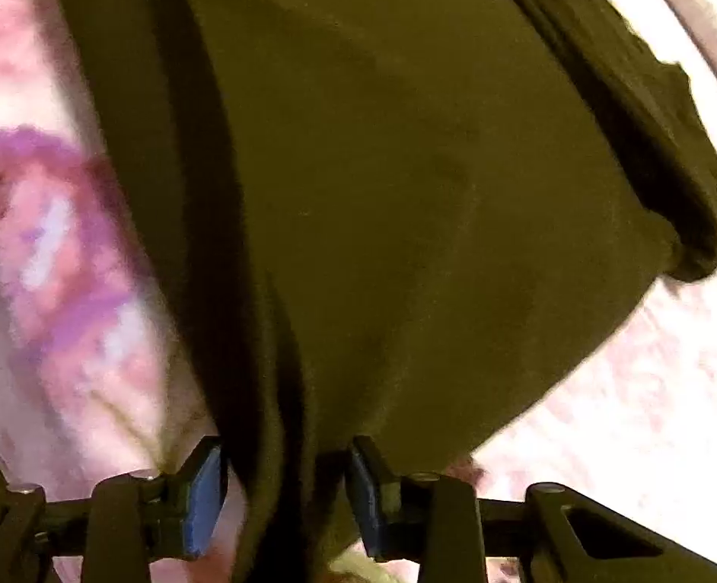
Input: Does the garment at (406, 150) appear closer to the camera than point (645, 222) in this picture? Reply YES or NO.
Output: YES.
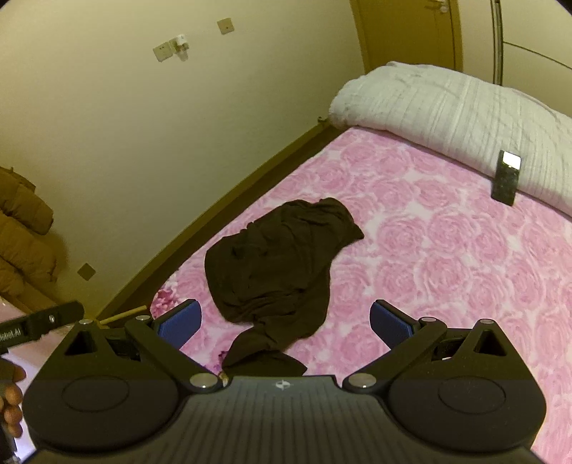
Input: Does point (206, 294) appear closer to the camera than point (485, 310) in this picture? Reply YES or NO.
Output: NO.
